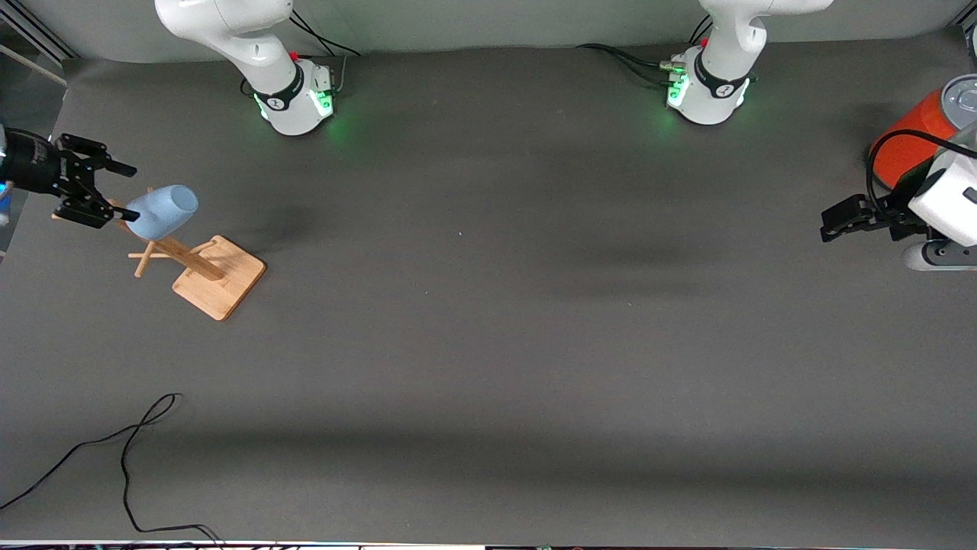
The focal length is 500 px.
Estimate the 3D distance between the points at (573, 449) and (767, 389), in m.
0.408
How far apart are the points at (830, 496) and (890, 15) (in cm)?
116.6
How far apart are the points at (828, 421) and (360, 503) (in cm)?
92.4
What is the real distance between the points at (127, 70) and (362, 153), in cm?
73.5
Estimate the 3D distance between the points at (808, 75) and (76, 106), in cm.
192.5
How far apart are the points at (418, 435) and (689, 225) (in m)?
0.750
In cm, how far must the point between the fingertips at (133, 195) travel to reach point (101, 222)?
9.0
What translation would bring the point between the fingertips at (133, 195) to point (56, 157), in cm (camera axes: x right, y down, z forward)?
-2.6, -3.4, -11.8
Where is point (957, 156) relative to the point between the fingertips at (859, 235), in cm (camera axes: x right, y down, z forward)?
-5.9, -5.8, -20.1
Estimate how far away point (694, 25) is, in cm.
127.7
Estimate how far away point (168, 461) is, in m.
0.999
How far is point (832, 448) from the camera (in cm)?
95.4
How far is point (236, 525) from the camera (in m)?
0.958
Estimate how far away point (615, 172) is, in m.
1.193
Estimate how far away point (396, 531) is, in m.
0.942
